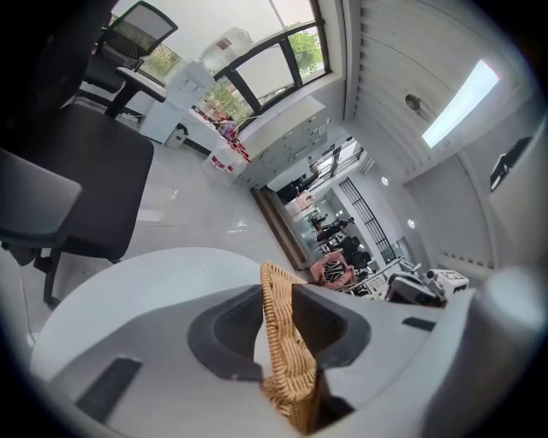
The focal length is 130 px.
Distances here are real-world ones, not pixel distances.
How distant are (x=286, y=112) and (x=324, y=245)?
4.305 metres

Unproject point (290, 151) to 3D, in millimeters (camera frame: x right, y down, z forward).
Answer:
(267, -1219, 2120)

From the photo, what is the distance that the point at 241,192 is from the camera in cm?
216.8

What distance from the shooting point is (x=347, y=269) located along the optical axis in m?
2.298

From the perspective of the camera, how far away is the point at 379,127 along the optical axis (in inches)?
72.53

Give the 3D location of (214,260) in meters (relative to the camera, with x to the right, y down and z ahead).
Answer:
(-0.097, 0.064, 0.190)

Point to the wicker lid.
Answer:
(287, 368)

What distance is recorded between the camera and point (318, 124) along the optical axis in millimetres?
1780

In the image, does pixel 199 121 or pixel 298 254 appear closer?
pixel 199 121

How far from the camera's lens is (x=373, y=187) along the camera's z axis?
513.9 cm

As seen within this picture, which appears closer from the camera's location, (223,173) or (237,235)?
(237,235)

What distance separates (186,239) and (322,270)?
211.3 cm

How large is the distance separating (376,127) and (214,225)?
11.260 ft

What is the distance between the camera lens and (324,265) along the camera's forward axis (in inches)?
85.87

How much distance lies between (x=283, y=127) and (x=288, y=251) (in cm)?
208.5

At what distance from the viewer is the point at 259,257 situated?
1616 millimetres

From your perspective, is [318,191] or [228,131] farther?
[318,191]

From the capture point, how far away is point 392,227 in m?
4.730
